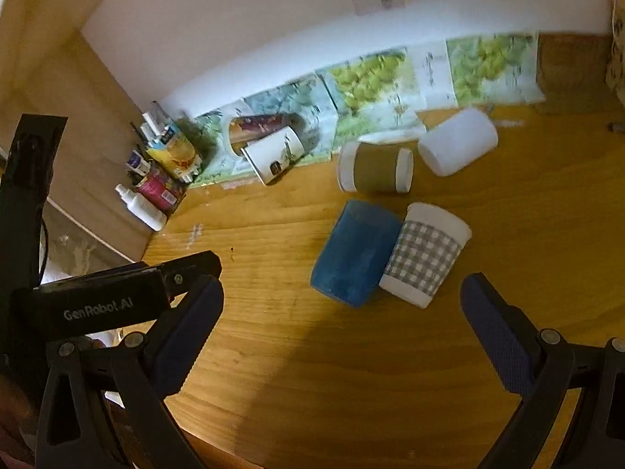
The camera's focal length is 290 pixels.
How long does the printed white cup at (432, 237) measure from end to end?
Answer: 3.4 inches
I'd like the distance from the camera to the printed white cup at (432, 237).
Answer: 9.6 inches
